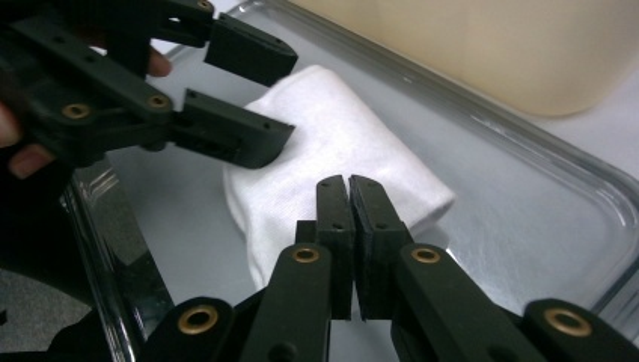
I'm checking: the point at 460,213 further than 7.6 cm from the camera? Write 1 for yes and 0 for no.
1

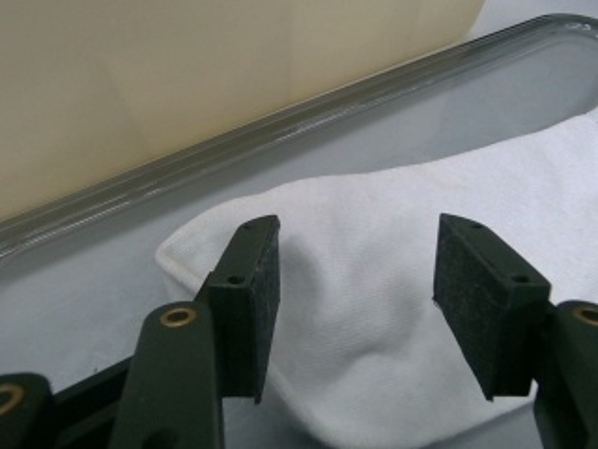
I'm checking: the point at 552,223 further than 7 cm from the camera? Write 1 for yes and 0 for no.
1

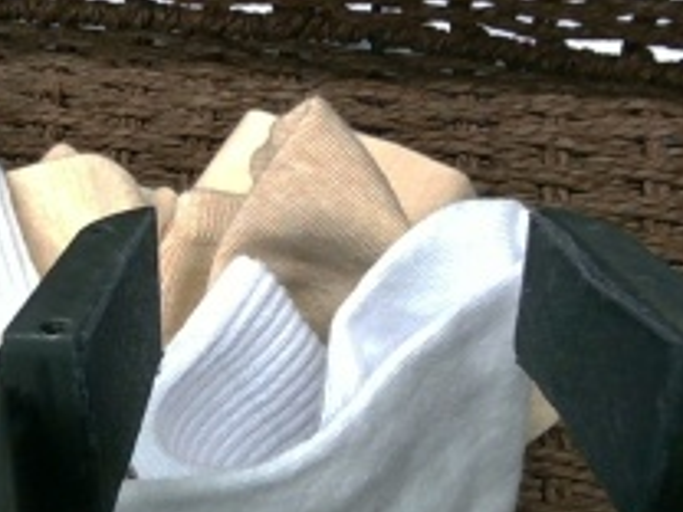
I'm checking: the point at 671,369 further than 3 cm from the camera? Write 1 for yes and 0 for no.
1

